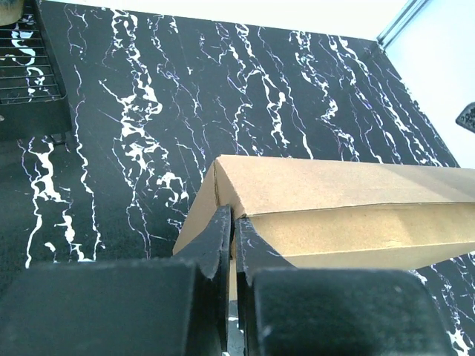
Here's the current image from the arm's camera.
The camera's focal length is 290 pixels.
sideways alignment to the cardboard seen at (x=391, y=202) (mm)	right by 92
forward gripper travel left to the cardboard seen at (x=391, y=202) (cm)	1.9
